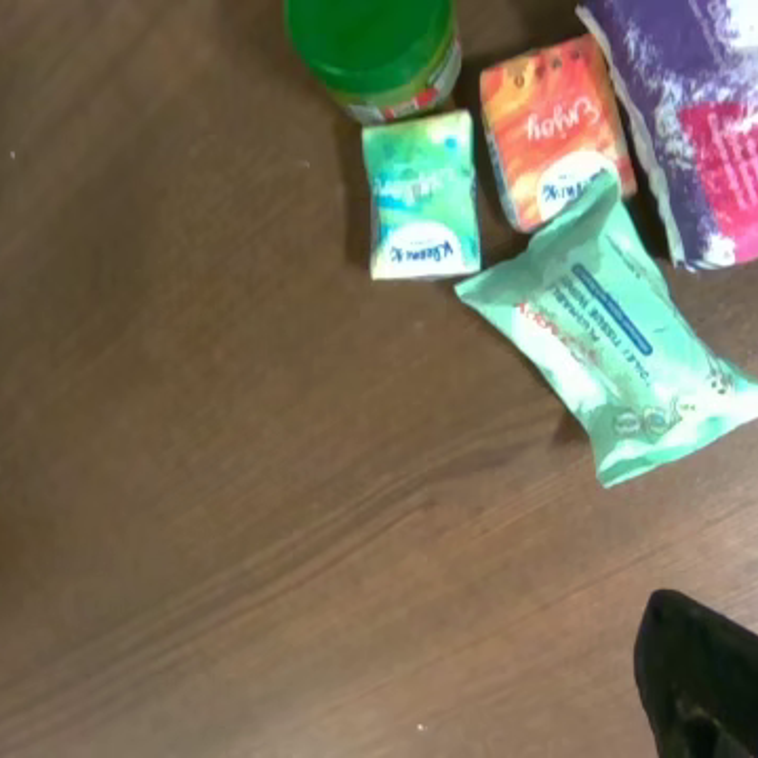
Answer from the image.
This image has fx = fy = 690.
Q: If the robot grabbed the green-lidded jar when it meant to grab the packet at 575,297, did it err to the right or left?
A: left
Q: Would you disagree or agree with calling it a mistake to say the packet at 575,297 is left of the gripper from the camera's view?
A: agree
